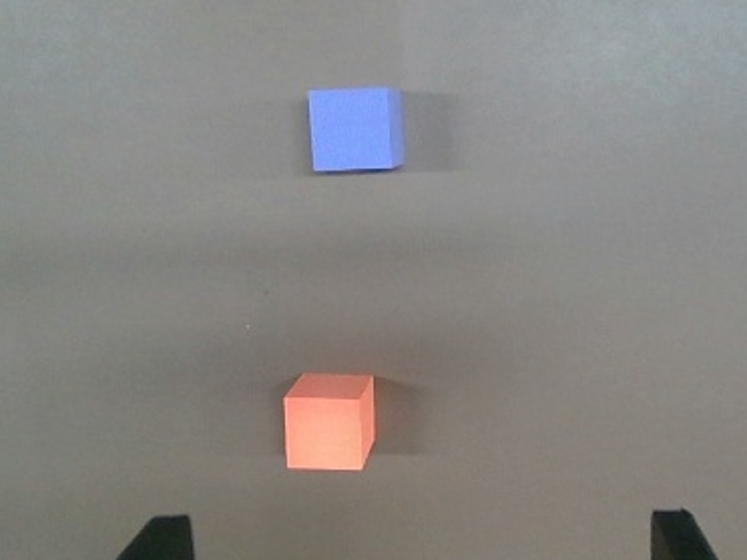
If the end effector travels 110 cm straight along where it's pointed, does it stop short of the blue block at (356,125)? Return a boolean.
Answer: false
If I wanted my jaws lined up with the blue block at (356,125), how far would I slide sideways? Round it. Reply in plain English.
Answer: To be in line with the blue block at (356,125), the fingertips should slide 3 in left.
